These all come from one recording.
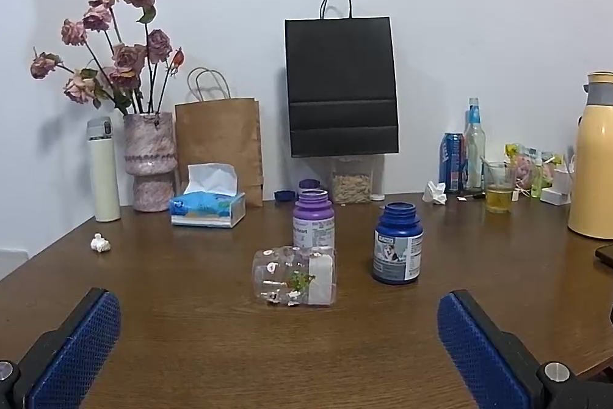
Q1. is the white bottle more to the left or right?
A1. Left

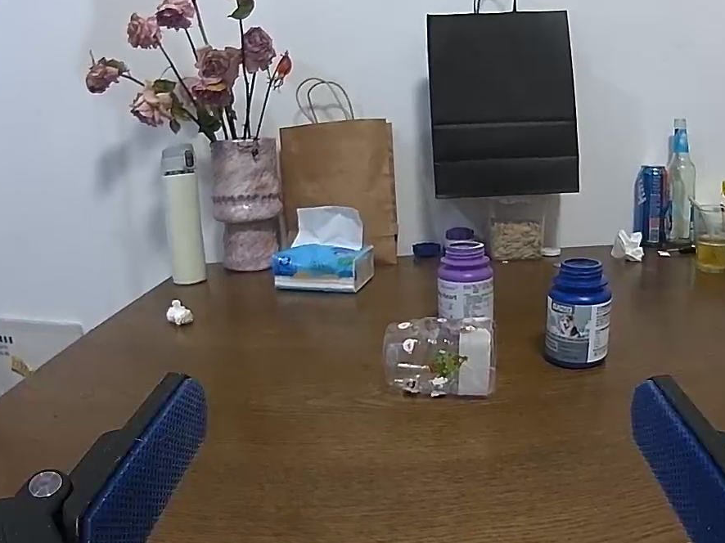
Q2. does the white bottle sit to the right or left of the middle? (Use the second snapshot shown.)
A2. Left

